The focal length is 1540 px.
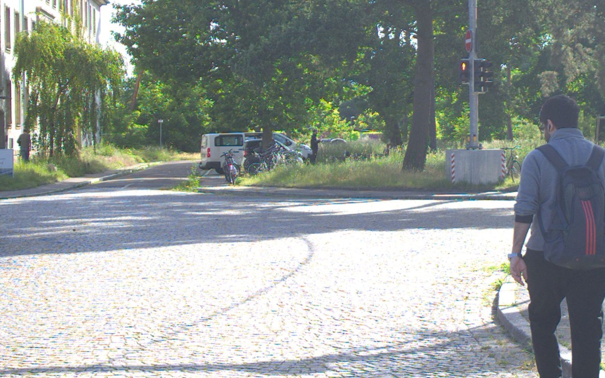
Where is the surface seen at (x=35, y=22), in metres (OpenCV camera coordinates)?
(-13.11, -8.09, 75.55)

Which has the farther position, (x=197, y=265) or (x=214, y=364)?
(x=197, y=265)

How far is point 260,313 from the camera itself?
13.4 m

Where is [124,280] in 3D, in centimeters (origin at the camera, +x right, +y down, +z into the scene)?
(-191, 98, 1663)

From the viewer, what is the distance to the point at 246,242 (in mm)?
21868

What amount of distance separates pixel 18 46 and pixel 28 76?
6.26 feet

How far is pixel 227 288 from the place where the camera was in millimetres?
15483

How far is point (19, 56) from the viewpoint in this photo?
231 ft

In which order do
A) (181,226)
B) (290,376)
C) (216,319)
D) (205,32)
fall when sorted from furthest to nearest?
(205,32) > (181,226) > (216,319) > (290,376)

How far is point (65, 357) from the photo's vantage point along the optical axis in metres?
10.8

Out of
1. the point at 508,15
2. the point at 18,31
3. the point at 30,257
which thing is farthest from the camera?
the point at 18,31

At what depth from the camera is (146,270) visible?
58.0 feet

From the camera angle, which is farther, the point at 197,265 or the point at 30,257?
the point at 30,257

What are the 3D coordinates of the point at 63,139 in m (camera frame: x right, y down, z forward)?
(-11.21, -2.30, 72.27)

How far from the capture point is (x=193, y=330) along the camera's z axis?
1209 cm

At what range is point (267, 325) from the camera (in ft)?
41.3

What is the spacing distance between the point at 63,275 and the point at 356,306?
4.61 m

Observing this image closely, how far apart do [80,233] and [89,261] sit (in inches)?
217

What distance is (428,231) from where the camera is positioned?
24383 mm

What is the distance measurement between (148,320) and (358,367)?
116 inches

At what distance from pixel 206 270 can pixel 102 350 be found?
21.3 feet

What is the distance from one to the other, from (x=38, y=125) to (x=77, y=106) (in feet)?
19.7
